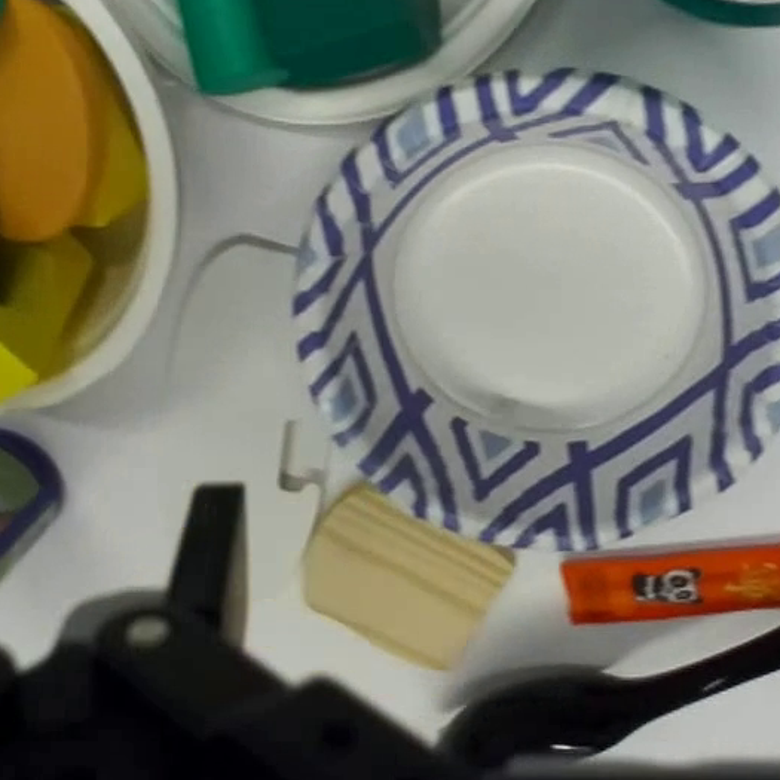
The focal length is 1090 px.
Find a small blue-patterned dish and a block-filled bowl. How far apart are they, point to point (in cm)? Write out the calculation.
Small blue-patterned dish: at (548, 286), depth ≈ 34.5 cm
Block-filled bowl: at (158, 213), depth ≈ 30.7 cm
Offset in the image plane ≈ 11.9 cm
Depth offset = 34.5 − 30.7 = 3.8 cm
Distance = √(offset in the image plane² + depth offset²) = √(11.9² + 3.8²) = 12.5 cm
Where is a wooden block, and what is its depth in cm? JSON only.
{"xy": [397, 577], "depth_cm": 39.9}
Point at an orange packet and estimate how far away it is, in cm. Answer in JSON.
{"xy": [696, 584], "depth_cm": 37.5}
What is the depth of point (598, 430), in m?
0.355
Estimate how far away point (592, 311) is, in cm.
34.5
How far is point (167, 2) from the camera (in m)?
0.326
